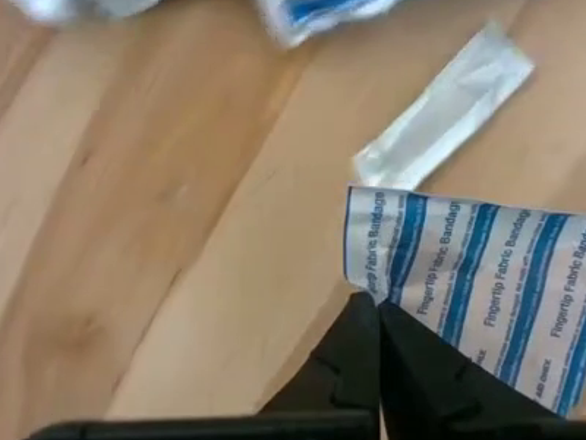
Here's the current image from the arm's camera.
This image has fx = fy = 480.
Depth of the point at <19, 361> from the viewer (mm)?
165
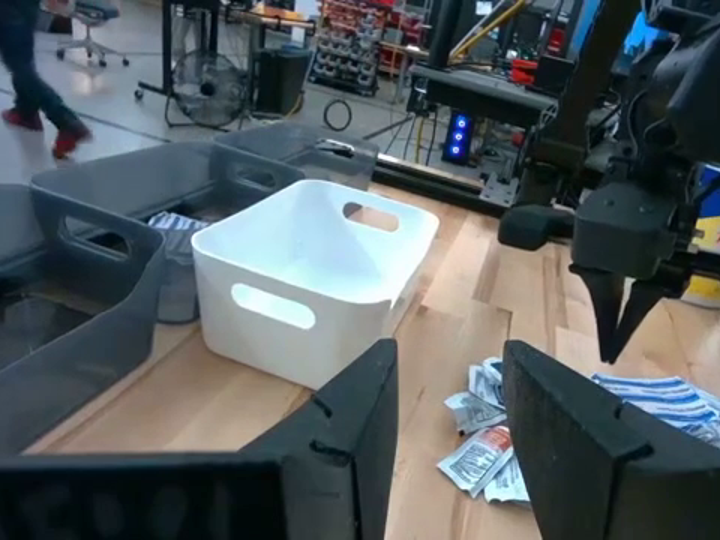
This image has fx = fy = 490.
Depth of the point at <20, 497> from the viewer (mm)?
38
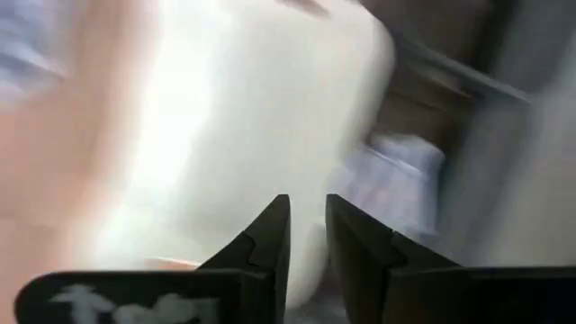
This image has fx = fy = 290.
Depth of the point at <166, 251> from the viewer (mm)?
243
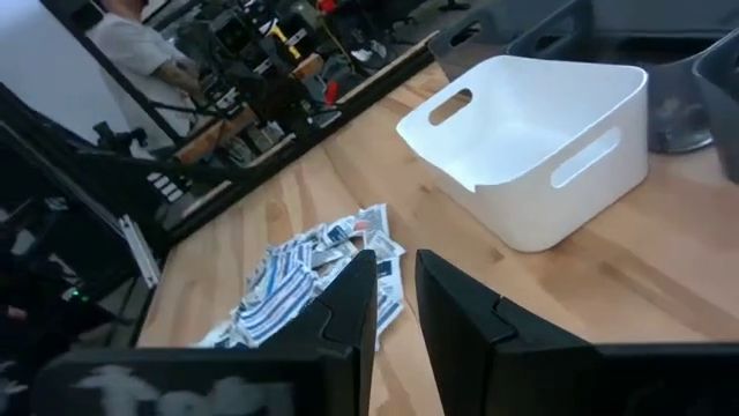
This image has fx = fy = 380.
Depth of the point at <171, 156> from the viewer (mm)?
1681
